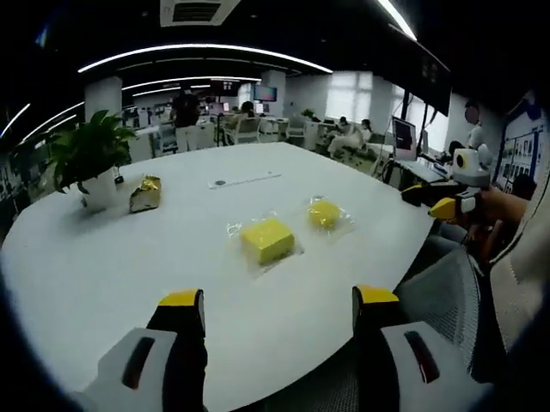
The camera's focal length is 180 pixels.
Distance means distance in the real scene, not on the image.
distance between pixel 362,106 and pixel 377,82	3.0 ft
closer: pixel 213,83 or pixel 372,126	pixel 213,83
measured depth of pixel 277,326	0.7 ft
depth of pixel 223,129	11.2 ft
